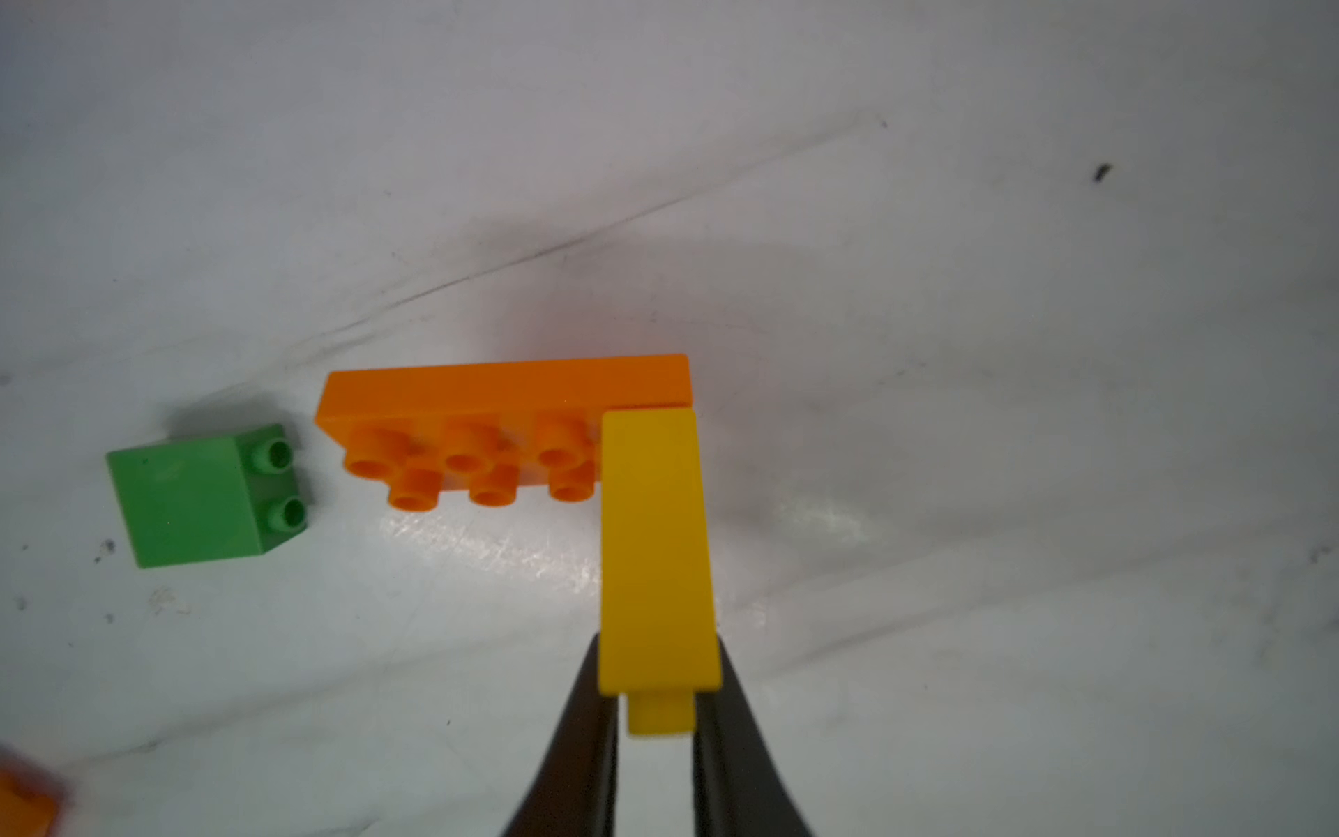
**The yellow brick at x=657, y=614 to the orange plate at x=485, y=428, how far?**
Just about 4.5 cm.

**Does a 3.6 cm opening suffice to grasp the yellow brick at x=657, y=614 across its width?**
Yes

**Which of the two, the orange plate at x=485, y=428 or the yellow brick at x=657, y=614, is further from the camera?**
The orange plate is the more distant one.

